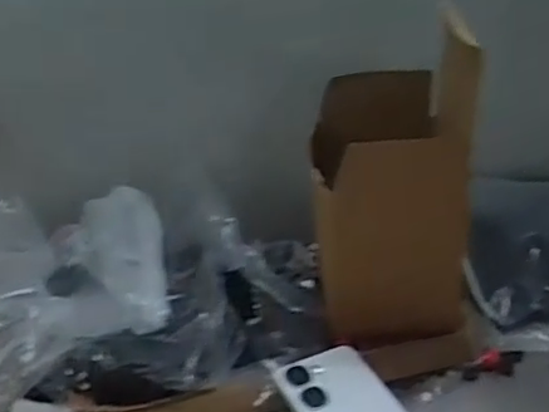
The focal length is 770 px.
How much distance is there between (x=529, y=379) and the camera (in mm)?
670

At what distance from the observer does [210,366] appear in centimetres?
61.6

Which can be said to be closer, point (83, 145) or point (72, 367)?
point (72, 367)

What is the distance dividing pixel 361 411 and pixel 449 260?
6.43 inches

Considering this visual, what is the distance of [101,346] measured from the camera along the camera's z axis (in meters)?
0.652

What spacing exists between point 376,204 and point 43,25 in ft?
1.546

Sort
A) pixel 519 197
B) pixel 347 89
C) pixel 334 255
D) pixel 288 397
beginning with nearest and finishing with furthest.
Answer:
pixel 288 397
pixel 334 255
pixel 347 89
pixel 519 197

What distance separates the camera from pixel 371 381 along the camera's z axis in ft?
2.032

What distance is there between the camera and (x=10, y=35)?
897mm

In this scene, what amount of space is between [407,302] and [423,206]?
89mm

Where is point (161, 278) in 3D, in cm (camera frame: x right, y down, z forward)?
(-9.3, 6.0, 64.6)

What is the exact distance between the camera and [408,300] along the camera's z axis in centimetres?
67.6

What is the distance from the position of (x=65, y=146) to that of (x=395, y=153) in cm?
44.3

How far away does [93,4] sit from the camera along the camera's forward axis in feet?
2.969

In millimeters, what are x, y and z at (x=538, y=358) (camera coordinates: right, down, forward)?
(242, 140, 680)

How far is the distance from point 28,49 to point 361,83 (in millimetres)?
397

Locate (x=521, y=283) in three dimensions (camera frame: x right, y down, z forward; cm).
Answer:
(24.8, 7.7, 75.0)

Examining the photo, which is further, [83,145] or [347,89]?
[83,145]

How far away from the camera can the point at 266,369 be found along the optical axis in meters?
0.640

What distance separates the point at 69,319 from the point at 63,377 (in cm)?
6.9

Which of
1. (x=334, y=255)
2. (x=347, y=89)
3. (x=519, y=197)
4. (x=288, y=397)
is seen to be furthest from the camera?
(x=519, y=197)

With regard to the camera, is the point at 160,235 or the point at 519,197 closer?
the point at 160,235

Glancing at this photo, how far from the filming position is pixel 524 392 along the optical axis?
666 mm
